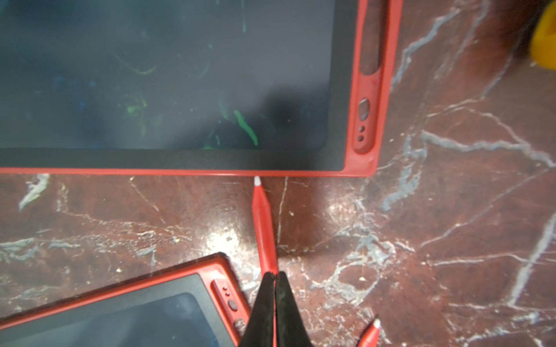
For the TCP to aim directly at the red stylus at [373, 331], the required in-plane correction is 6 cm right and 4 cm down.
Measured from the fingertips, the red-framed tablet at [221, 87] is 9 cm away.
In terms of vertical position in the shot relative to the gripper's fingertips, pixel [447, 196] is further up.
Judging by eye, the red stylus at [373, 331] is 11 cm from the camera.
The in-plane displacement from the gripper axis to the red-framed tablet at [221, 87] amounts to 2 cm left and 8 cm up.
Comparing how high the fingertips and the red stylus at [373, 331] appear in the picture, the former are higher.
